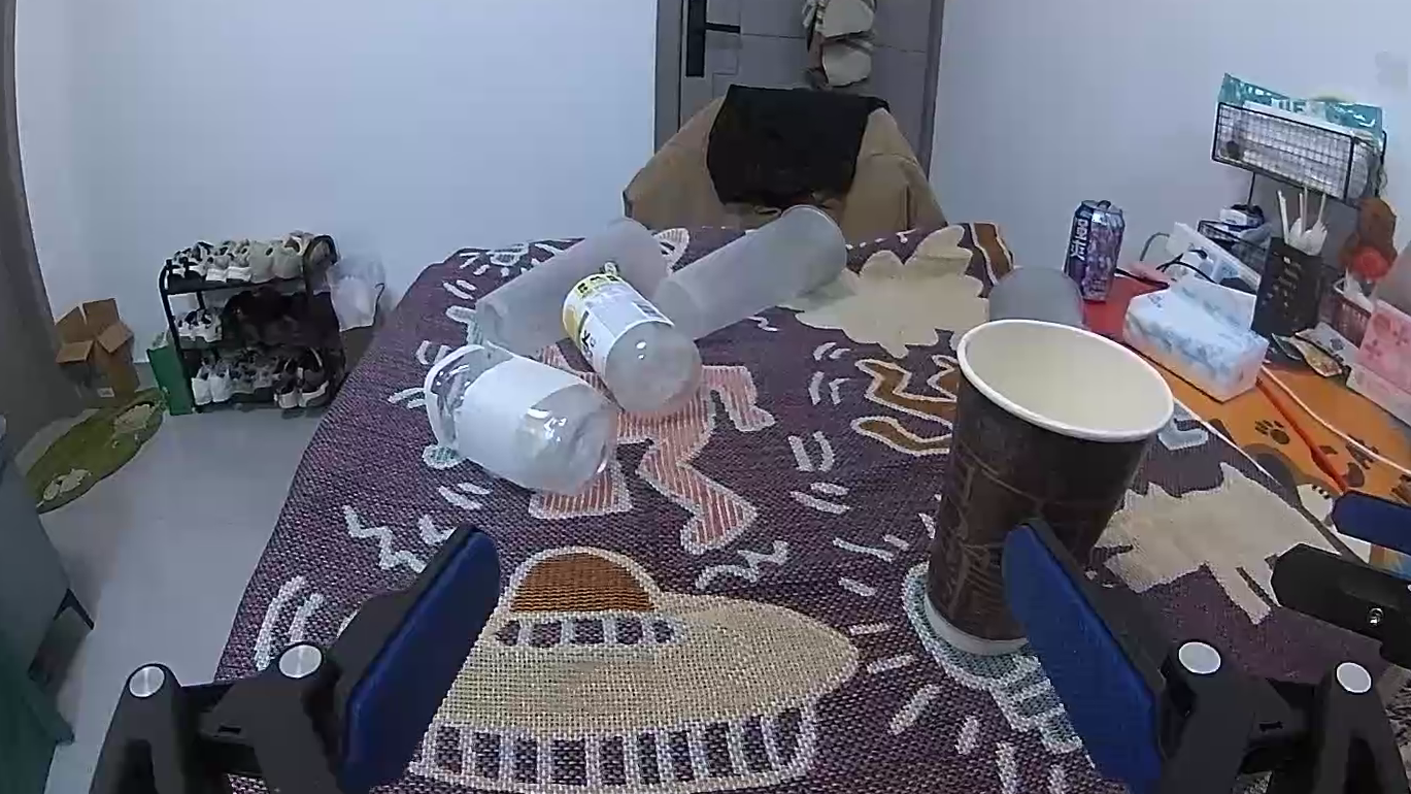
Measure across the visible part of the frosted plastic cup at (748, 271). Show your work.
Physical size ≈ 7.3 cm
Edge pixels: (732, 241), (769, 308)
Size in the image = √((769 − 732)² + (308 − 241)²) = 77 px
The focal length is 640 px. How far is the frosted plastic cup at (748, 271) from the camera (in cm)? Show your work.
Distance from the camera = focal length × physical size / size in the image = 640 × 7.3 / 77 = 60.7 cm
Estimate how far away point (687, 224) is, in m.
1.215
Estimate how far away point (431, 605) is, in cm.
8.1
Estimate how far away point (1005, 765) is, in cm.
20.2
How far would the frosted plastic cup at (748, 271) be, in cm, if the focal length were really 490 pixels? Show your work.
Distance from the camera = focal length × physical size / size in the image = 490 × 7.3 / 77 = 46.5 cm
